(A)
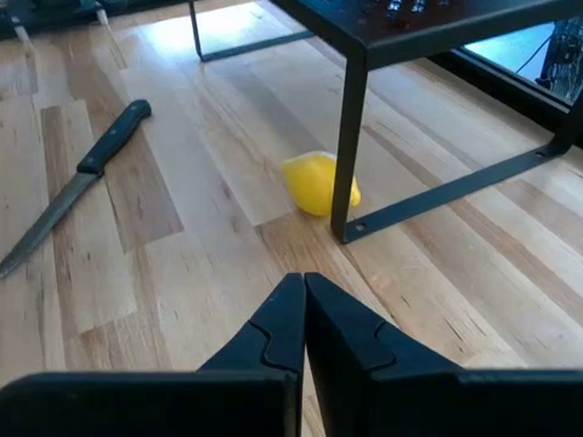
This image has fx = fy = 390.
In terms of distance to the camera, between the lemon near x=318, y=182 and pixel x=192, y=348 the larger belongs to the lemon near x=318, y=182.
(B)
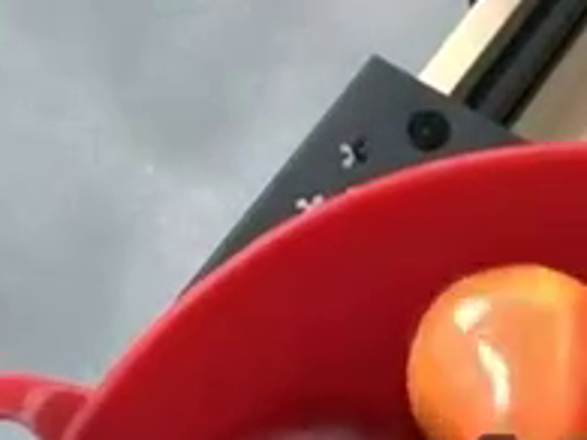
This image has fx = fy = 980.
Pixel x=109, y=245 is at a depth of 56.0 inches.
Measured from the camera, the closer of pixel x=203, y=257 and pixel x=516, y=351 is pixel x=516, y=351.
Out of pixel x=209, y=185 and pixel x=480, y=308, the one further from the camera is pixel x=209, y=185.
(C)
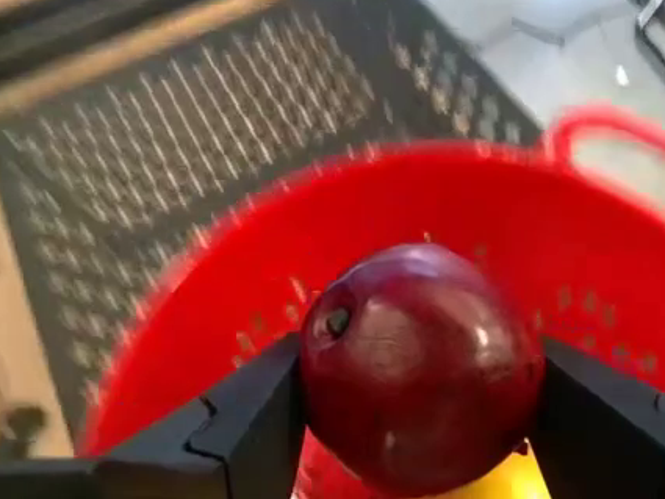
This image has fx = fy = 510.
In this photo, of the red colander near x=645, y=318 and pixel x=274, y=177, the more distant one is pixel x=274, y=177.
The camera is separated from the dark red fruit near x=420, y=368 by 3.3 inches.
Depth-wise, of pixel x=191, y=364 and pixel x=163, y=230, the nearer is pixel x=191, y=364.
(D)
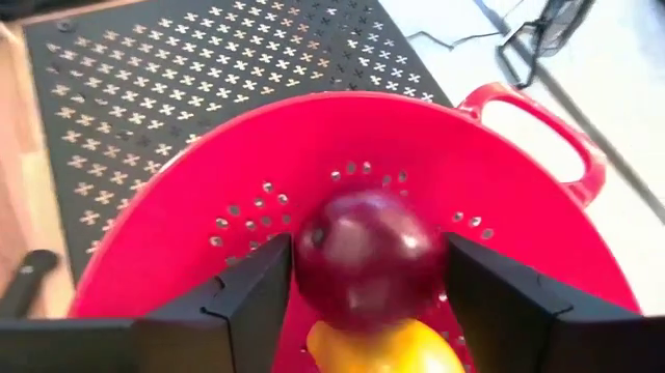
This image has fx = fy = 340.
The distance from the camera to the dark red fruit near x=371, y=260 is 3.8 inches.
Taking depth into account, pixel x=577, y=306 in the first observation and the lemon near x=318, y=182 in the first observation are 6.6 inches apart.
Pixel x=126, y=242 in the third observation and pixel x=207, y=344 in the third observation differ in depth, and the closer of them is pixel x=207, y=344 in the third observation.
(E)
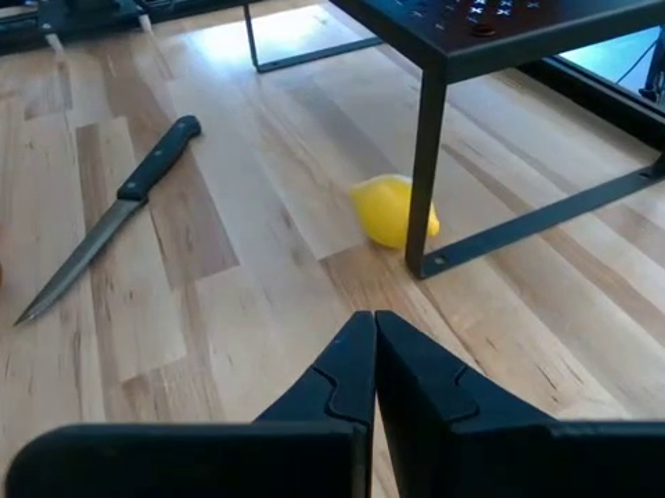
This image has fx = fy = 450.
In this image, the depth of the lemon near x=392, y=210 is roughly 10.3 inches.
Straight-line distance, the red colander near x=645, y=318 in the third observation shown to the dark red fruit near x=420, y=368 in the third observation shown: 3.2 inches.
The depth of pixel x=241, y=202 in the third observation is 8.7 inches.
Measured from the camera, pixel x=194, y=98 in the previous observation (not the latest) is 7.7 inches away.
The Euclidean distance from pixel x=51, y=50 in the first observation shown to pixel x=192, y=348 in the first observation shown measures 18.5 inches.
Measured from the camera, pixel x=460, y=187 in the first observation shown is 12.0 inches away.
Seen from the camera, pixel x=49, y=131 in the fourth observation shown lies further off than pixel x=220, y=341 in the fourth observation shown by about 4.8 inches.
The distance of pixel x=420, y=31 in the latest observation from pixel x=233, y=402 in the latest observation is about 7.3 inches.
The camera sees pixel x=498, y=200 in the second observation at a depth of 5.4 inches.
